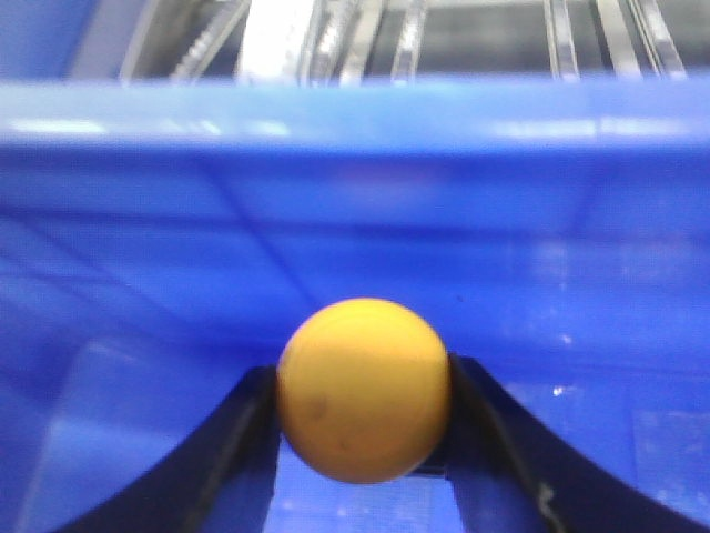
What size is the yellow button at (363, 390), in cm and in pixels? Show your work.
True span ~ 3.2 cm
Edge pixels: (363, 299), (363, 482)
Apparent span = 482 - 299 = 183 px
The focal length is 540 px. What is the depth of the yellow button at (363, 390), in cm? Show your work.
Distance = focal length * true span / apparent span = 540 * 3.2 / 183 = 9.4 cm
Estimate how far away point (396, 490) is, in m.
0.199
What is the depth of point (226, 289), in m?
0.143
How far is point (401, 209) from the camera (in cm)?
9.3
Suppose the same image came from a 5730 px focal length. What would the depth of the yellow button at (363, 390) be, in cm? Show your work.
Distance = focal length * true span / apparent span = 5730 * 3.2 / 183 = 100.2 cm
